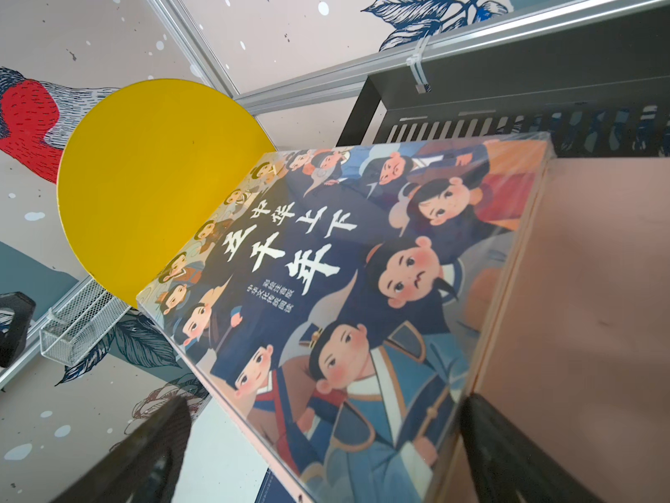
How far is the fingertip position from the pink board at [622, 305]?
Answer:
approx. 4.6 in
